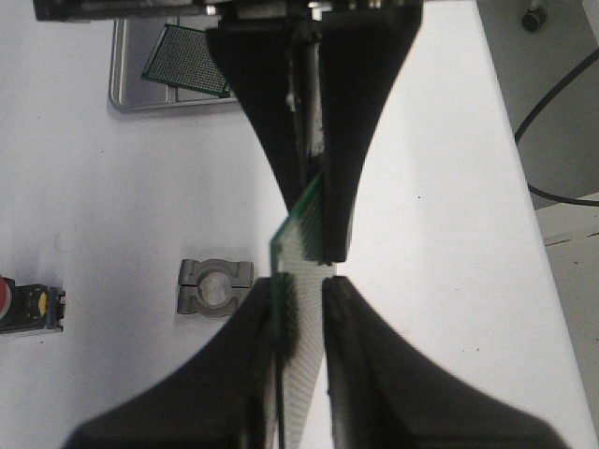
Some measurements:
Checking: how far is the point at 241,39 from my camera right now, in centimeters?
~12.4 cm
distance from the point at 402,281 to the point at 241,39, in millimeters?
~254 mm
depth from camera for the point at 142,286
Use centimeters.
~34.7 cm
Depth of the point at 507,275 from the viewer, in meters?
~0.336 m
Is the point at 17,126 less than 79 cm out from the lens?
Yes
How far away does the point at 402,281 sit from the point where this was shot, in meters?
~0.339 m
